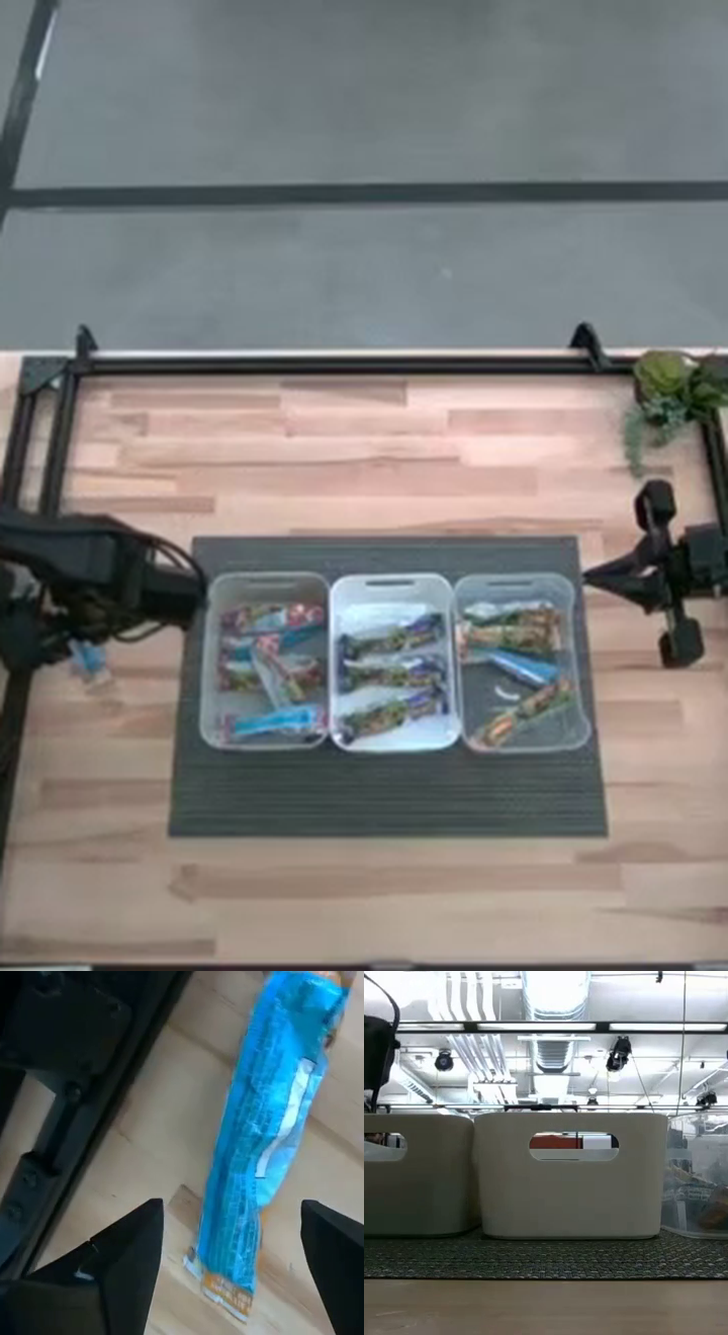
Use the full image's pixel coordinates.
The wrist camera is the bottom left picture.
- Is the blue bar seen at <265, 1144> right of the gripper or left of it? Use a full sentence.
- Measured against the claw, the blue bar seen at <265, 1144> lies right.
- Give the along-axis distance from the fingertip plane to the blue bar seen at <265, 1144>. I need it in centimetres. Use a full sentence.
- The blue bar seen at <265, 1144> lies ahead of the gripper tips, along the gripper axis, by 1.1 centimetres.
